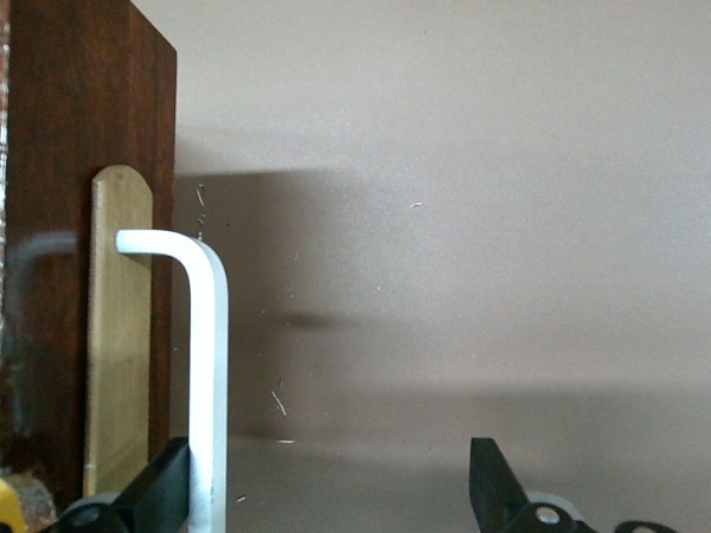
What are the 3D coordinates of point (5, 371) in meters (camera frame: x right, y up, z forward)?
(-0.093, -0.028, 0.123)

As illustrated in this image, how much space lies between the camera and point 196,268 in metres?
0.15

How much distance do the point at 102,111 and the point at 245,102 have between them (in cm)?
14.5

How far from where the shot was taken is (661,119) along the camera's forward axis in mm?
256

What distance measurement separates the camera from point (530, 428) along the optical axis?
260 mm

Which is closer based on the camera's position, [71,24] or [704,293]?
[71,24]

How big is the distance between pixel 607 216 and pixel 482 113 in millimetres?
93

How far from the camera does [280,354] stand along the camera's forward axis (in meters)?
0.28

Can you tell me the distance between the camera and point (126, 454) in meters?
0.16

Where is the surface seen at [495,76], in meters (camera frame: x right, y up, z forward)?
(0.084, 0.113, 0.272)

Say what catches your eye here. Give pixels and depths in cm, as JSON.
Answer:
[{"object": "handle bar", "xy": [209, 365], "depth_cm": 14.3}]

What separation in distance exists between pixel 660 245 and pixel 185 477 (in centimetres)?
26.3

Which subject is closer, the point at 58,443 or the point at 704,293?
the point at 58,443

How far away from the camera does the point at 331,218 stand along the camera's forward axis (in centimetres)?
28.4

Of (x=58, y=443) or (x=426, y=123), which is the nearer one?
(x=58, y=443)

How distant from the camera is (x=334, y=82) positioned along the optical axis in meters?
0.29

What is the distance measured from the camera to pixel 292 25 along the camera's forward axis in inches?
11.56

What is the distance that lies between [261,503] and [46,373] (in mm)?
192
